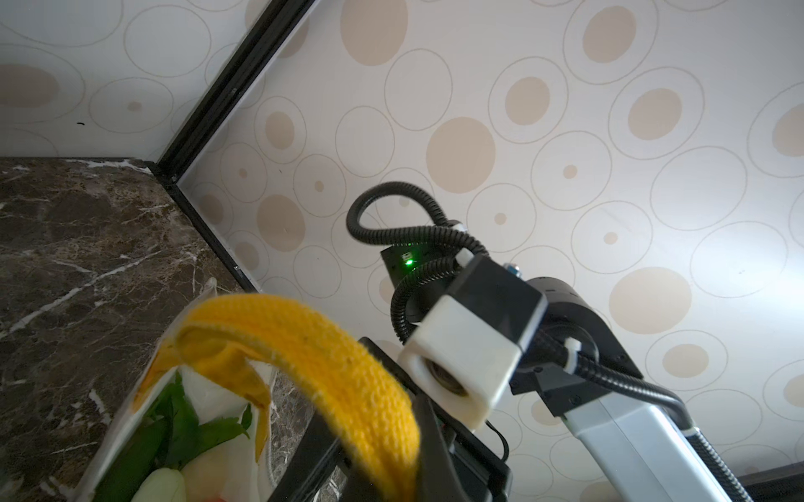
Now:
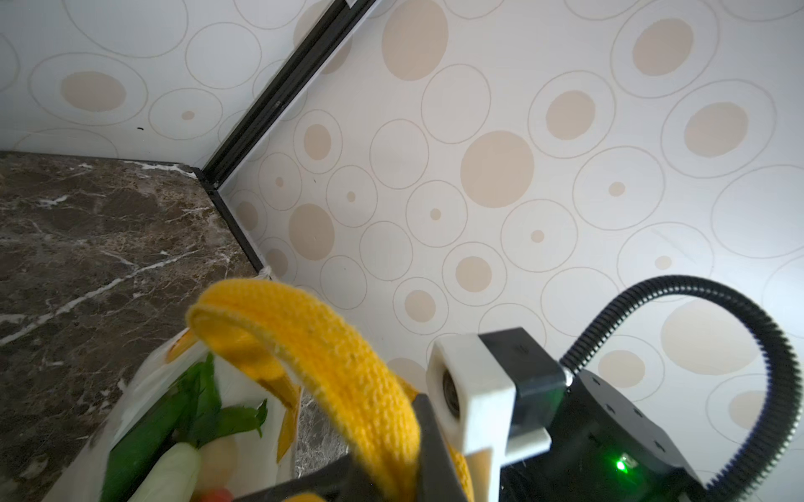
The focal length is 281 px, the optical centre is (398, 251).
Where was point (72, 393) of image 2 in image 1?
[40, 409]
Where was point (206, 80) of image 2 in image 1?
[151, 68]
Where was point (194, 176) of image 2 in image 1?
[148, 171]
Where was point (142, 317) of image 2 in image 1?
[108, 325]
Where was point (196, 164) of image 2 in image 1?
[150, 157]
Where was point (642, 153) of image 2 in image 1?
[592, 137]
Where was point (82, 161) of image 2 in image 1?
[16, 163]
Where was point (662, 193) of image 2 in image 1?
[609, 174]
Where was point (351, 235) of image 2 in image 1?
[321, 225]
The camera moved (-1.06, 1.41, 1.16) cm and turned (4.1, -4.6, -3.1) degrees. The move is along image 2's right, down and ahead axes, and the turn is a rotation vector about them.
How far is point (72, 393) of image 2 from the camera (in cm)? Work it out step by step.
Same point in image 1: (40, 409)
Lens distortion: small, but non-square pixels can throw off triangulation
Depth by eye: about 27.3 cm
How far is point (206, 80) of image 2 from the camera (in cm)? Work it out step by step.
Same point in image 1: (151, 68)
Lens distortion: small, but non-square pixels can throw off triangulation
Depth by eye: about 41.3 cm
